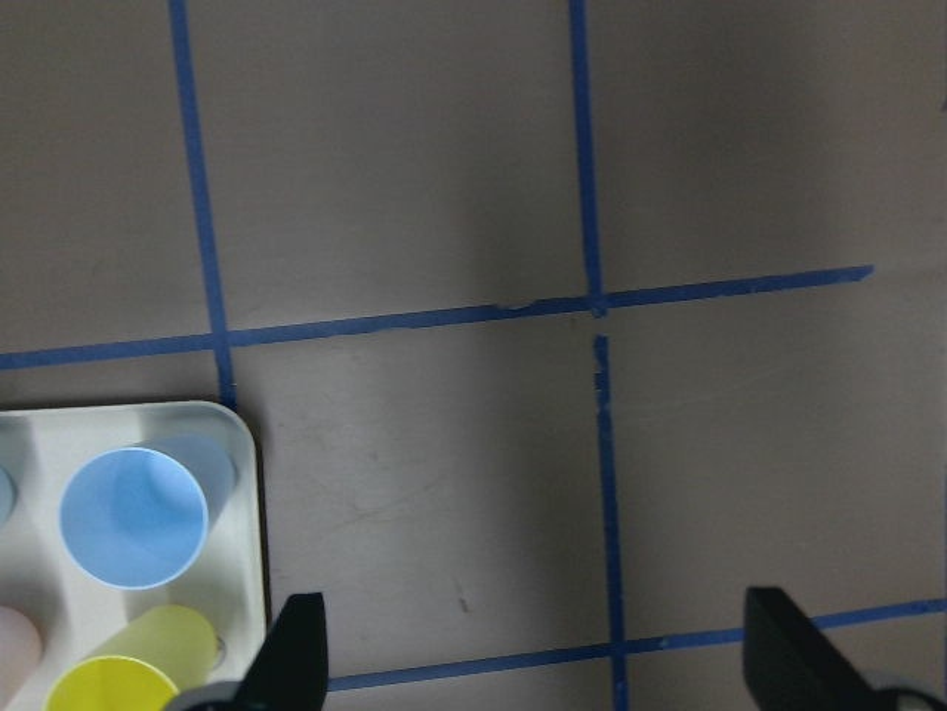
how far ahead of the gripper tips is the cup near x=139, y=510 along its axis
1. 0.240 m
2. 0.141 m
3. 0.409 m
1
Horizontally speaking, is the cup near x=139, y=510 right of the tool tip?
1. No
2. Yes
1
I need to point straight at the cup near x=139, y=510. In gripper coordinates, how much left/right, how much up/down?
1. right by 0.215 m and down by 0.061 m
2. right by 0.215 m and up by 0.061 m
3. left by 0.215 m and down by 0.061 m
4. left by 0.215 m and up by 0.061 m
3
